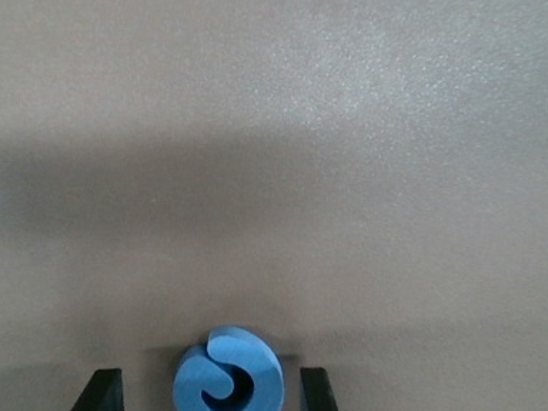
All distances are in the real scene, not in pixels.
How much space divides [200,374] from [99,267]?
0.04m

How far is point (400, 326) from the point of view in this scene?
164 millimetres

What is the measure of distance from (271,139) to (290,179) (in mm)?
13

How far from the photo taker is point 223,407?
0.533 ft

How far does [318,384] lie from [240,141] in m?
0.07

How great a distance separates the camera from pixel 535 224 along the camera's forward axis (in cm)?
16.2

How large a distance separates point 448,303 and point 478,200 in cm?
3.1

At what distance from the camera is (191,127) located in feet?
0.51

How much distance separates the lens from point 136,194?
15.8cm

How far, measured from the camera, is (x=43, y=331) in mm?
162

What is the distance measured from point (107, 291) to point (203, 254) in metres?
0.03

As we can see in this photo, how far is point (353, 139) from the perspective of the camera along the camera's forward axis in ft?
0.52

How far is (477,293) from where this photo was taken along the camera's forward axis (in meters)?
0.16

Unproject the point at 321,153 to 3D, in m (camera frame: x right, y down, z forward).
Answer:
(0.013, -0.015, 0.158)

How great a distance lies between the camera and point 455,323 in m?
0.17

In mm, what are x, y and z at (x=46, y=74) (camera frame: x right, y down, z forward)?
(-65, -37, 153)

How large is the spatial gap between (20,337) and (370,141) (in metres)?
0.12

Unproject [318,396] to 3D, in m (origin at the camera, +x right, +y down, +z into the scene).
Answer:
(0.011, 0.047, 0.139)
